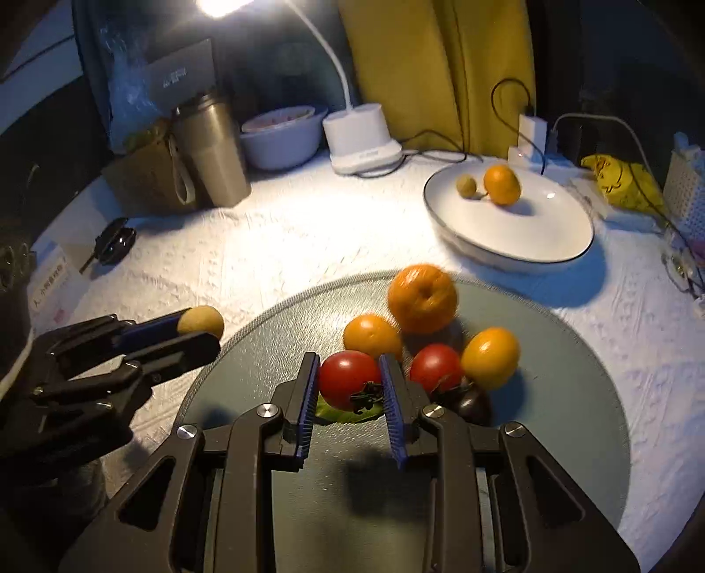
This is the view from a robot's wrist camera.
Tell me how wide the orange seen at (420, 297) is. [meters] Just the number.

0.041

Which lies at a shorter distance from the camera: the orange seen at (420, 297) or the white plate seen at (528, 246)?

orange

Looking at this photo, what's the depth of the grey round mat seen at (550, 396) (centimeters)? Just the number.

12.3

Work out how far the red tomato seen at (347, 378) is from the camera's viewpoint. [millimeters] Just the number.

103

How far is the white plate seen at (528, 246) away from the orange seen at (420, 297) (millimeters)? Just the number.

140

